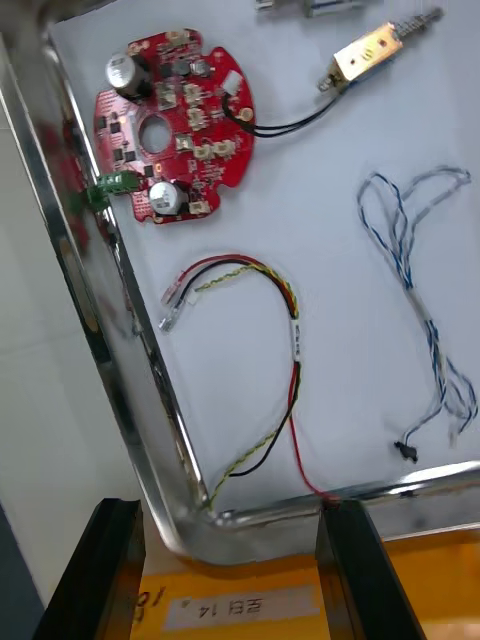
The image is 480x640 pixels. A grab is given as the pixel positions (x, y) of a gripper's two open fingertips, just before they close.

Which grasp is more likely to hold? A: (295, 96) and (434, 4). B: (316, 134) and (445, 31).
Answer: A

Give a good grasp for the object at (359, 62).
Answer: [[346, 24], [382, 94]]

